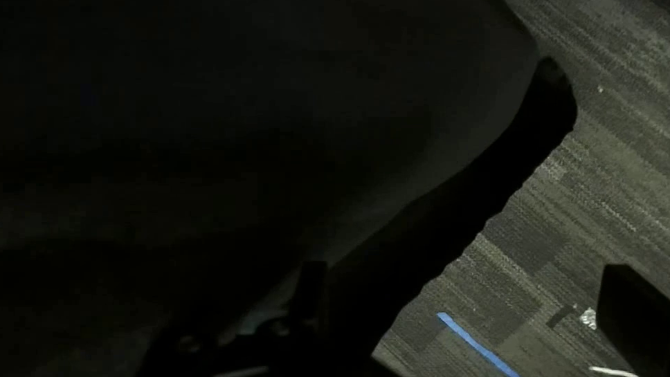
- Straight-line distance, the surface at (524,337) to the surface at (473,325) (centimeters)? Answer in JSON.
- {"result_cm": 15.6}
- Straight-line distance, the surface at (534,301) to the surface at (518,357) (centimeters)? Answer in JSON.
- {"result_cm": 19.1}
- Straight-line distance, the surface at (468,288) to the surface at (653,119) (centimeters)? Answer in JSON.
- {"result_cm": 68.5}
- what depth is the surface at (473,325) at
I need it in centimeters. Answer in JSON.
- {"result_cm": 153.1}
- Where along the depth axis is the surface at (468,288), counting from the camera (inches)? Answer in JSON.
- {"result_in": 59.8}
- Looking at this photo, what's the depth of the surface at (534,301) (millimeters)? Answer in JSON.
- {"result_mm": 1449}
